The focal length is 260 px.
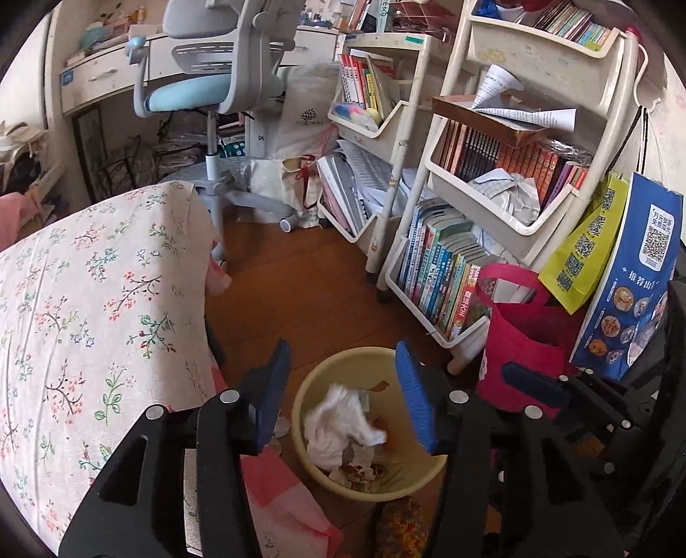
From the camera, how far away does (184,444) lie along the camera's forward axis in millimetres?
63

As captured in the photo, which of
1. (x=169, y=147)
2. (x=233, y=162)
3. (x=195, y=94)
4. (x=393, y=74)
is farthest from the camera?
(x=169, y=147)

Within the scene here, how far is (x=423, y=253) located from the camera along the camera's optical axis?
2.053 ft

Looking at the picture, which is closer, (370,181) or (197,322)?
(197,322)

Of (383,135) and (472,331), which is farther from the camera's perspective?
(383,135)

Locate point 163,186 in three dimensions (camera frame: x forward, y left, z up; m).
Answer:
(0.283, 0.241, 0.124)

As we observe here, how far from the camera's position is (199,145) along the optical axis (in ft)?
3.641

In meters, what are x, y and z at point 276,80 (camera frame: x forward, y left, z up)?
(0.554, 0.176, 0.540)

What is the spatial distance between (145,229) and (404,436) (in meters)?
0.507

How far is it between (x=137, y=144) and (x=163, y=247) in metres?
1.387

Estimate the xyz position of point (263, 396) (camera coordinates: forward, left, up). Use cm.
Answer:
(8.0, 2.6, -3.9)

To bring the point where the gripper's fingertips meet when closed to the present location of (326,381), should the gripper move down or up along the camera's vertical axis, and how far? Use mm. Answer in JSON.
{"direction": "down", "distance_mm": 111}

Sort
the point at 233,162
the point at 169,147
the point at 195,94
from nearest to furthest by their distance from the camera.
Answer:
the point at 195,94, the point at 233,162, the point at 169,147

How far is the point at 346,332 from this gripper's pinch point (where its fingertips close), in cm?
57.1

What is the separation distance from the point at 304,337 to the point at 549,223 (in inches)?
23.50

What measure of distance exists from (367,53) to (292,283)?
0.780 m

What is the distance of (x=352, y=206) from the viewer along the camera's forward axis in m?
0.760

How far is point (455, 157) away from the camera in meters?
0.471

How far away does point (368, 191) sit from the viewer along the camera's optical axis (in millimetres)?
713

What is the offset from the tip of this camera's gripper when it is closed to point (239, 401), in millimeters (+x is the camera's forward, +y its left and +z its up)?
(-56, 33, -5)

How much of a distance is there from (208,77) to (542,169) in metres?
0.734

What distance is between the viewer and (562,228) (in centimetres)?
29.6

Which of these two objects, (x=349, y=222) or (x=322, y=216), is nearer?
(x=349, y=222)

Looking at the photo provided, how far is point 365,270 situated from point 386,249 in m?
0.142

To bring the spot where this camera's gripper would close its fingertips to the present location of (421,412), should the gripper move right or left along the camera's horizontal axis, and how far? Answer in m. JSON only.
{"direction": "right", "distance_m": 0.027}

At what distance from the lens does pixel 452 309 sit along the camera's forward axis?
614 mm

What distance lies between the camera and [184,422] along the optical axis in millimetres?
68
